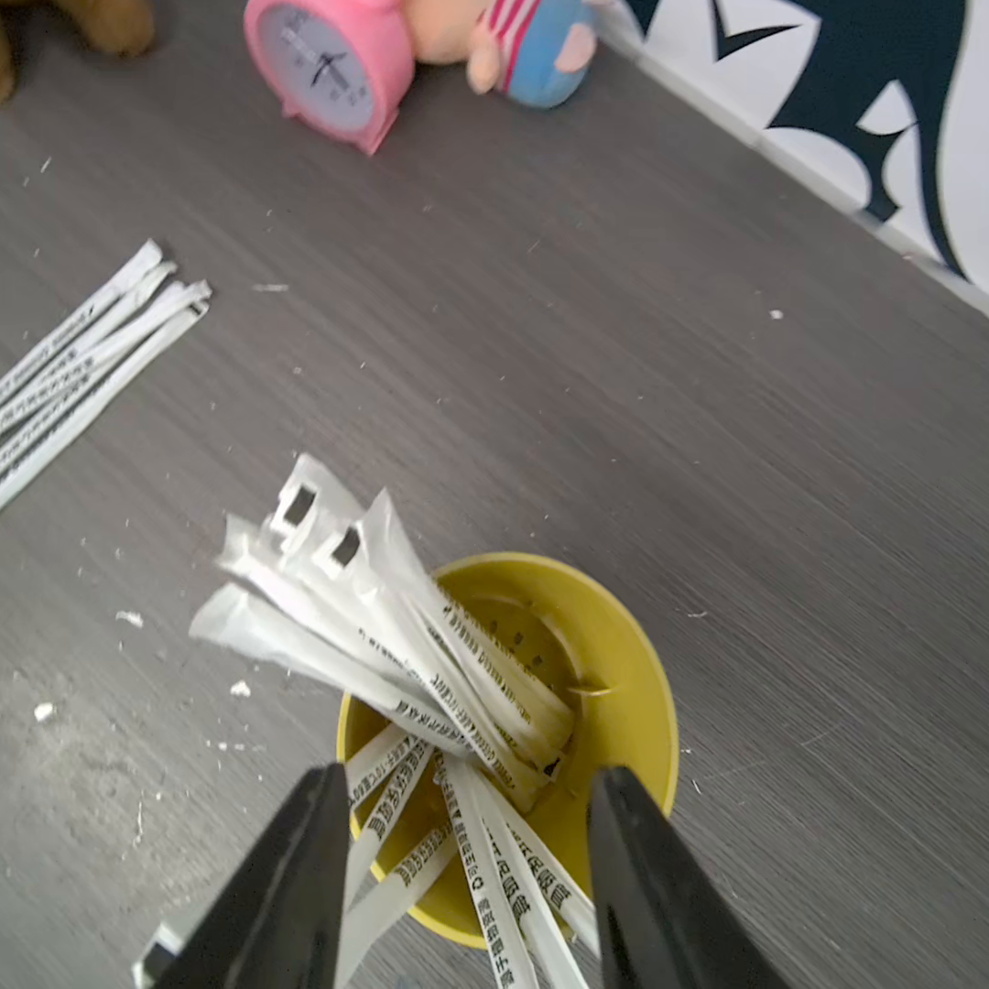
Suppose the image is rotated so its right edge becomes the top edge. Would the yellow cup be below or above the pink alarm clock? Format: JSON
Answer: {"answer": "above"}
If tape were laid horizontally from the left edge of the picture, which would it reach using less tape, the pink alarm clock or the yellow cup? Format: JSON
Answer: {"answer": "the pink alarm clock"}
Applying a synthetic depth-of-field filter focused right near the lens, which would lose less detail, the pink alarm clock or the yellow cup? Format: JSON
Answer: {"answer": "the yellow cup"}
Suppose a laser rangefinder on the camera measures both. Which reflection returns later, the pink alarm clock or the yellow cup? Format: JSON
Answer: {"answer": "the pink alarm clock"}
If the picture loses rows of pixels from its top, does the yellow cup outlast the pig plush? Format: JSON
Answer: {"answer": "yes"}
